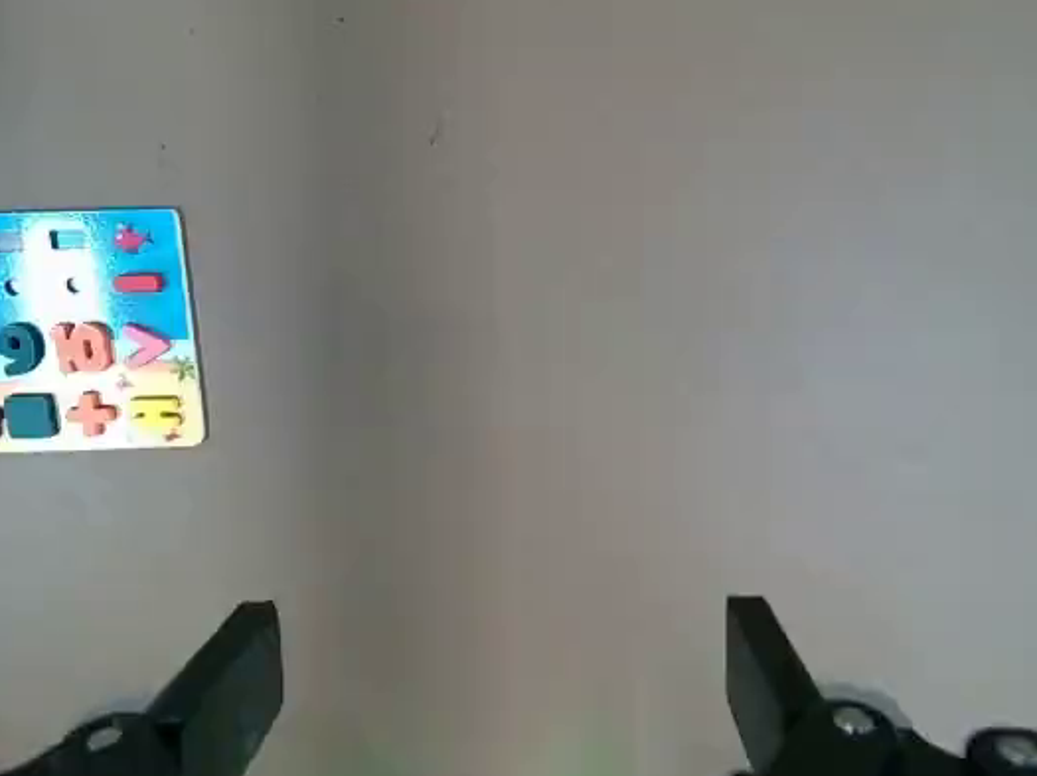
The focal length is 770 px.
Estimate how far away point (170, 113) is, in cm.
53.5
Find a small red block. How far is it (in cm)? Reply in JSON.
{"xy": [135, 281], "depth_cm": 55.3}
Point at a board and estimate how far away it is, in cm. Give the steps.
Location: (56, 312)
Edges: (55, 212), (61, 449)
Apparent span = sqrt((61 - 55)^2 + (449 - 212)^2) = 237 px
Physical span ≈ 17.7 cm
Depth = focal length * physical span / apparent span = 770 * 17.7 / 237 = 57.5 cm
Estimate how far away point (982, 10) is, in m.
0.526
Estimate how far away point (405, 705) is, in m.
0.625
